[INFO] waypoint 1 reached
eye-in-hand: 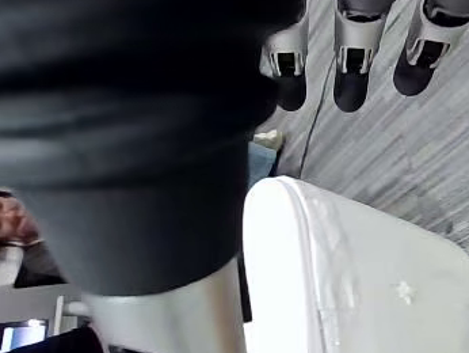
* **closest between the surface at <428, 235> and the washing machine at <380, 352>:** The washing machine at <380, 352>
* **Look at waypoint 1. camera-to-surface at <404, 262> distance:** 60.3 cm
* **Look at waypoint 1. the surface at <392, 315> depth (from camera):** 53.1 cm
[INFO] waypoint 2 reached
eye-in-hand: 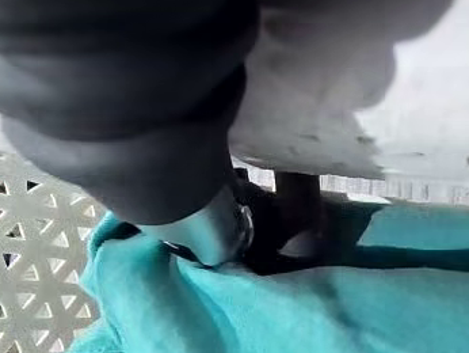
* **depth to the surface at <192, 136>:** 5.9 cm
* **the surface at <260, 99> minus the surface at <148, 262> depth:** -3.8 cm
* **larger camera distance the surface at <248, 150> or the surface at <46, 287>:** The surface at <46, 287>
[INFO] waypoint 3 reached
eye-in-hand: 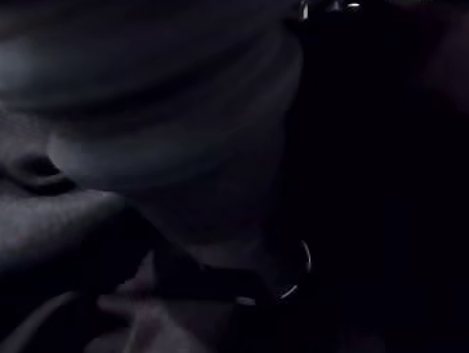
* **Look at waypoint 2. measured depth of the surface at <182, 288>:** 10.4 cm
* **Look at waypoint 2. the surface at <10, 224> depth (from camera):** 19.0 cm
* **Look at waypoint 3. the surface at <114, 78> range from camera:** 5.4 cm
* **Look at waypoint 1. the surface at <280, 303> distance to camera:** 55.6 cm
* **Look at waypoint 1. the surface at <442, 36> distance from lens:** 12.9 cm
